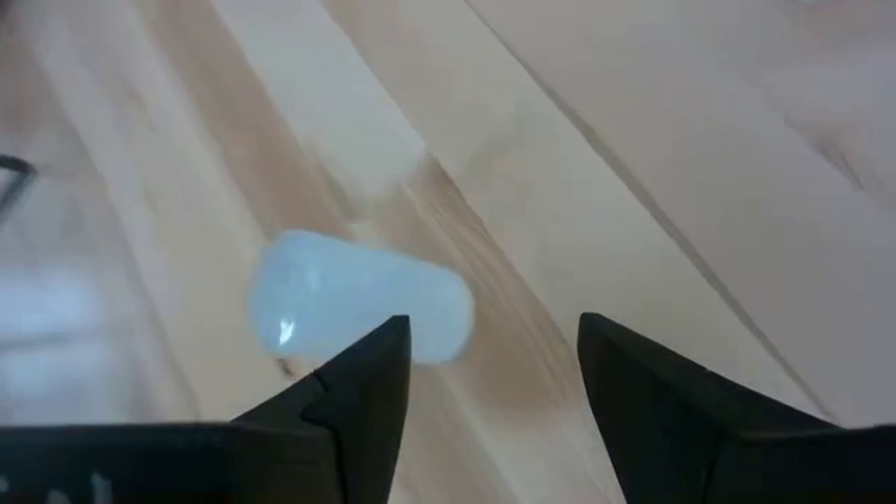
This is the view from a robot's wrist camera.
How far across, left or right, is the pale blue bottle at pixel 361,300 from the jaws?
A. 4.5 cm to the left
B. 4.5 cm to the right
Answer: A.
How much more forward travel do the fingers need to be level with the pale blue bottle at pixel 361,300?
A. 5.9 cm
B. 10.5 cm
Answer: A.
